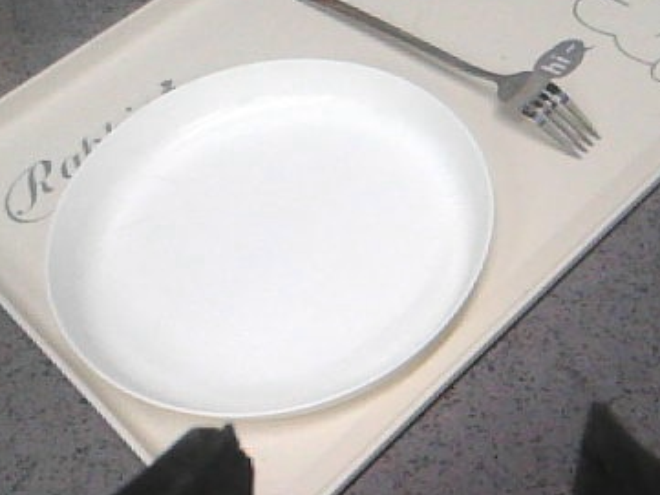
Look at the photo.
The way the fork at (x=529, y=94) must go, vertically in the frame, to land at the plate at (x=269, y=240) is down.
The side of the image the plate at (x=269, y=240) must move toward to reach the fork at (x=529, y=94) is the right.
